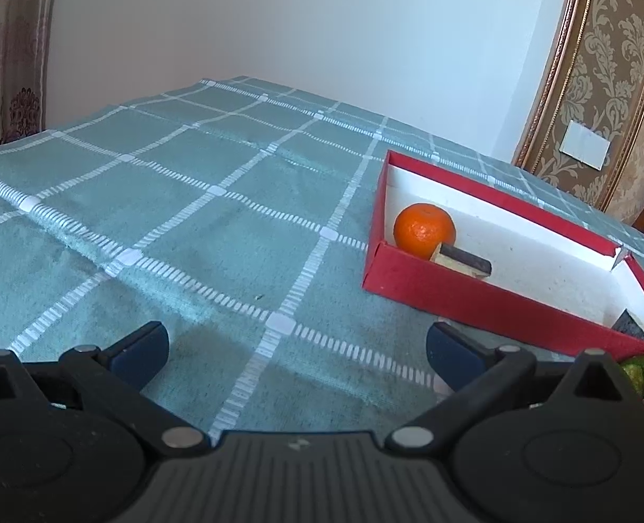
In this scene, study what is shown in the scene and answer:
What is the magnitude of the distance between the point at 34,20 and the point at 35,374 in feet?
3.340

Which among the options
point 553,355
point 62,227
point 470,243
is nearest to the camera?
point 62,227

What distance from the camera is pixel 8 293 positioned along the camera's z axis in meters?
0.142

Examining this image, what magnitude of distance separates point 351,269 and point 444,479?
0.198m

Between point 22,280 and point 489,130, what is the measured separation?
39.73 inches

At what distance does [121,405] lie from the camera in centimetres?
6.9

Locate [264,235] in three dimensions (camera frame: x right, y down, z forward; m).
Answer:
(-0.037, -0.017, 0.252)

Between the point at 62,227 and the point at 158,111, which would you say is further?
the point at 158,111

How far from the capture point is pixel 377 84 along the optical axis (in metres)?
0.839

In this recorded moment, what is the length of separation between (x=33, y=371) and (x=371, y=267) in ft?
0.577

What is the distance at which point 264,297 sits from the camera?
0.668 feet

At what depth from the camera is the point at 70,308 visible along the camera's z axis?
0.152 metres

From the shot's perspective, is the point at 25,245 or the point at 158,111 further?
the point at 158,111

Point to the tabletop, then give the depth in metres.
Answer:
(151, 233), 0.216 metres

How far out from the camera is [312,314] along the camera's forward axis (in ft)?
0.665

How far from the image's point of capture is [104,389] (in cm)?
7.3

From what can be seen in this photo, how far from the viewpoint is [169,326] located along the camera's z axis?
0.168 metres

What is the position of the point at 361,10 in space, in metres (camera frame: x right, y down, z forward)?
(0.096, -0.553, 0.740)

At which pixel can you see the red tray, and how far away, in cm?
(493, 297), 21.3 cm
